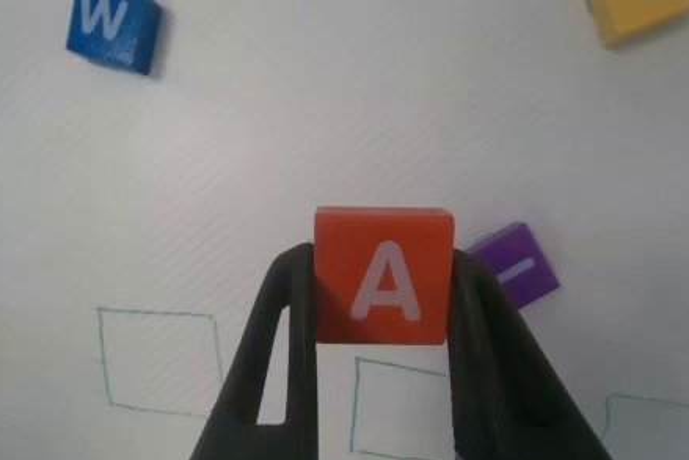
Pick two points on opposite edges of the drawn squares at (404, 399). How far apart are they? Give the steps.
Actual size ≈ 4.5 cm
Endpoints: (398, 459), (409, 365)
Size in pixels = √((409 - 398)² + (459 - 365)²) = 95 px
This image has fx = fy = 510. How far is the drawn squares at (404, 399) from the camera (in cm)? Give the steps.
Depth = focal length × actual size / size in pixels = 510 × 4.5 / 95 = 24.2 cm
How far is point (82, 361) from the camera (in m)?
0.243
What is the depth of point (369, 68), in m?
0.211
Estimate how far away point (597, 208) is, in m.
0.211
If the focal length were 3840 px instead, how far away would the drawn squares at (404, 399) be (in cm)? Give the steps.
Depth = focal length × actual size / size in pixels = 3840 × 4.5 / 95 = 181.9 cm
